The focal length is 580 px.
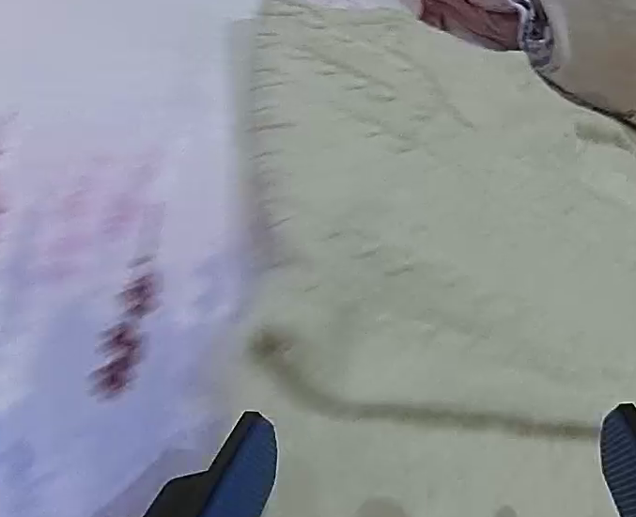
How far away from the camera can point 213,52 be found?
222mm

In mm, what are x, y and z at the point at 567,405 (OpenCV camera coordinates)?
(85, 51, 182)

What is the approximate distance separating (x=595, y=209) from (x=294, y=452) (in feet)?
0.681

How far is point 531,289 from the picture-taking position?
0.210 m

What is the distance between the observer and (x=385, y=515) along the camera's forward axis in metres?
0.137

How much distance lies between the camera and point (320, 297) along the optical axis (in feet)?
0.533

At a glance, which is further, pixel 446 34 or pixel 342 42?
pixel 446 34

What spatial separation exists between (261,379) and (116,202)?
6.9 centimetres

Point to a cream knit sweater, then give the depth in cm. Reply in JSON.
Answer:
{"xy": [490, 242], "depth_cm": 21.5}

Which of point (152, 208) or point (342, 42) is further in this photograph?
point (342, 42)

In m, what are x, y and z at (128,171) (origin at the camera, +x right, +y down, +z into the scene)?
(-0.060, -0.027, 0.175)

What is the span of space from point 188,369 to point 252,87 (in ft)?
0.365

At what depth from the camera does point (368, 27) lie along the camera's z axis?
26.5 cm

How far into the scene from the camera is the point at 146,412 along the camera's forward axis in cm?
13.7

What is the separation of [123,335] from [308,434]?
5.5 cm

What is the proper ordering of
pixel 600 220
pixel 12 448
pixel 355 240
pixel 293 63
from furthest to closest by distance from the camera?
pixel 600 220
pixel 293 63
pixel 355 240
pixel 12 448

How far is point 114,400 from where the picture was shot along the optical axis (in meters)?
0.136

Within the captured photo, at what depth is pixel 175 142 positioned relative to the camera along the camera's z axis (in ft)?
0.621
